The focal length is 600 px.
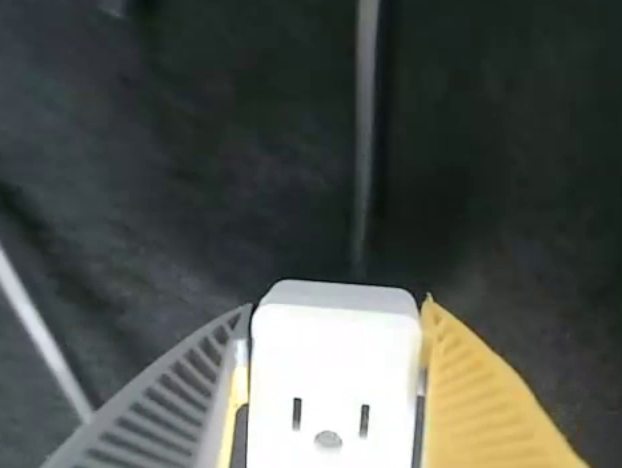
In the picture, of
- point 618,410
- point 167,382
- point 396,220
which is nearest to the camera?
point 167,382

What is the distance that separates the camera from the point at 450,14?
0.10 meters

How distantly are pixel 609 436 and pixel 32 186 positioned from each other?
0.14 metres

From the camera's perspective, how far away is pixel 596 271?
0.13m

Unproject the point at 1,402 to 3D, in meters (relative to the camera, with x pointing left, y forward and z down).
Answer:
(0.072, 0.142, 0.039)

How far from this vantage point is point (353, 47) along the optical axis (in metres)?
0.11

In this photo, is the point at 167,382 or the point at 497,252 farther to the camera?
the point at 497,252

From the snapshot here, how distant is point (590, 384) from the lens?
0.14m

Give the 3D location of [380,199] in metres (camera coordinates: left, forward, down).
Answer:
(-0.014, 0.119, -0.007)

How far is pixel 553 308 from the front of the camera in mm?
130

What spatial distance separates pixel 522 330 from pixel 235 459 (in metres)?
0.07

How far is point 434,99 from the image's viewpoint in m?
0.11

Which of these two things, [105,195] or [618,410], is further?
[618,410]

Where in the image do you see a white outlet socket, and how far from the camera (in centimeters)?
[333, 414], 11.1 centimeters

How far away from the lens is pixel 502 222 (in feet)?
0.40

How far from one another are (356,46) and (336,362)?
0.183ft

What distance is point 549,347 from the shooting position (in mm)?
134

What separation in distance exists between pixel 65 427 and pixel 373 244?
0.09 m
